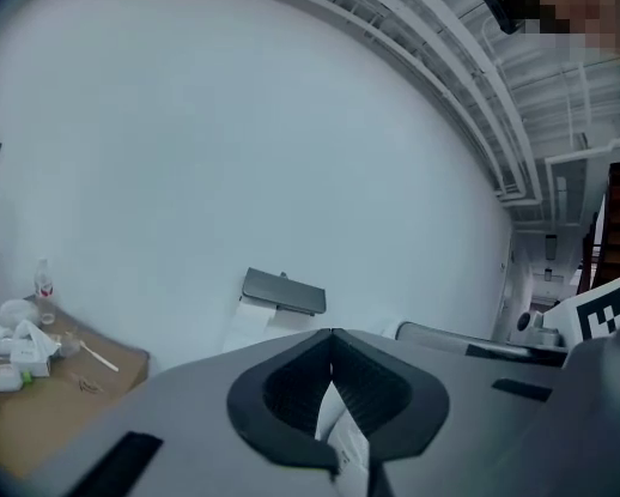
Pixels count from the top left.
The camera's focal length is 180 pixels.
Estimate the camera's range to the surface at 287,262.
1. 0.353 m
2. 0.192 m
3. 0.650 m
3
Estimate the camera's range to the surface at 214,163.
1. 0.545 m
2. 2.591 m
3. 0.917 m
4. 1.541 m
1
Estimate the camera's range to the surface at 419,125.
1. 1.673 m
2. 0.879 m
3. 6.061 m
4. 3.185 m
2
